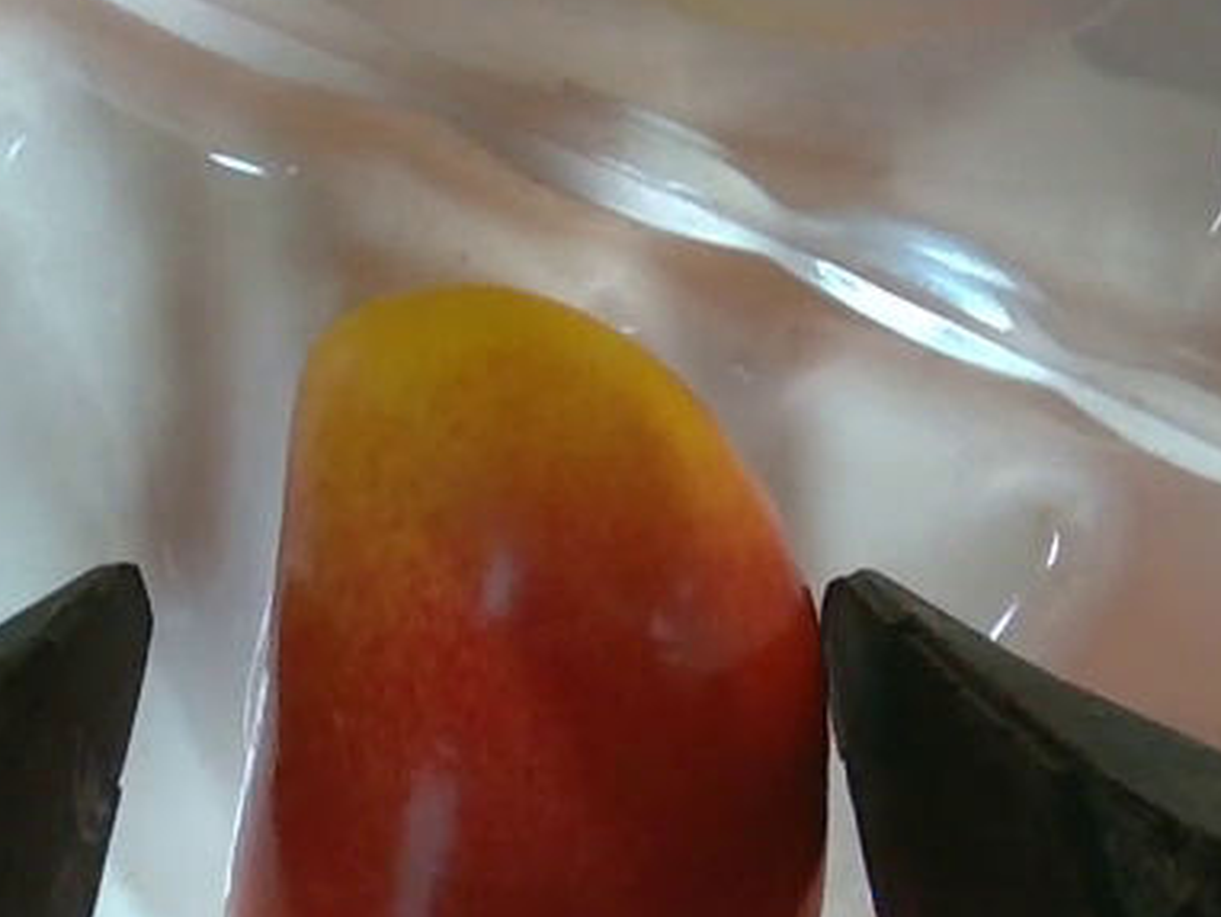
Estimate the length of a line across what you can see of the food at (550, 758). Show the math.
Actual span ≈ 5.7 cm
Edge pixels: (259, 732), (824, 783)
Span in pixels = √((824 - 259)² + (783 - 732)²) = 567 px
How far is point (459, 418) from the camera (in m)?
0.125
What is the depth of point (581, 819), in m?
0.113
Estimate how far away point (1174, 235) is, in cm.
16.9
